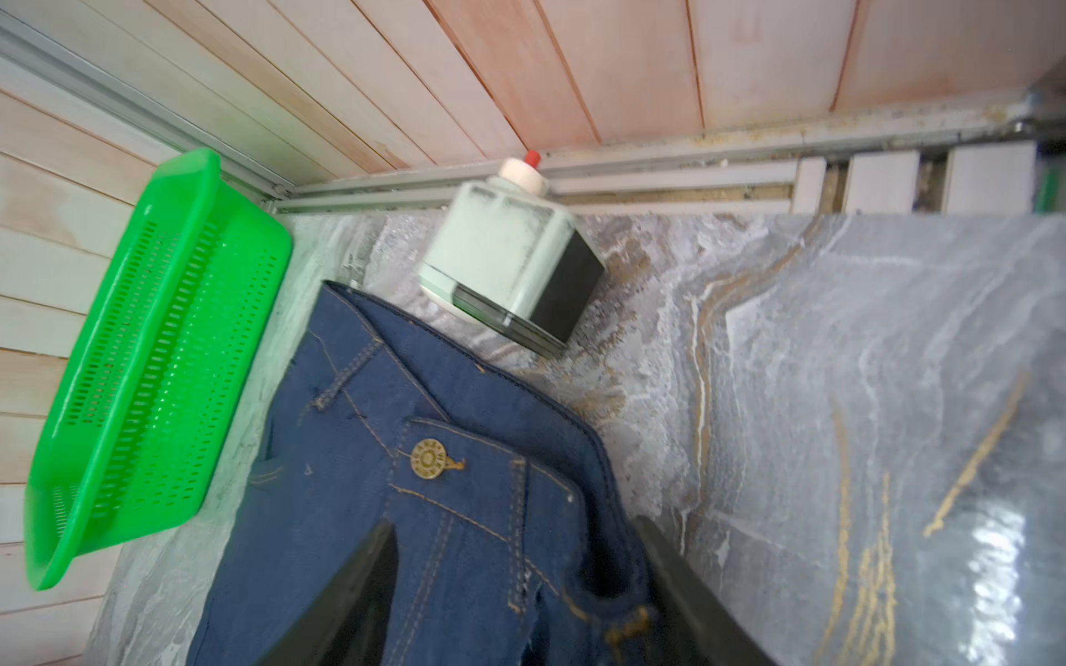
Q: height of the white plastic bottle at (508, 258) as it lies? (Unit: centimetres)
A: ~5.6 cm.
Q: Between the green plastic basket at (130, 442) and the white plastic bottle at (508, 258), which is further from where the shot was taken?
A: The green plastic basket.
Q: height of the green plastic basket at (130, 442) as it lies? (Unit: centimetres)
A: ~9.9 cm.
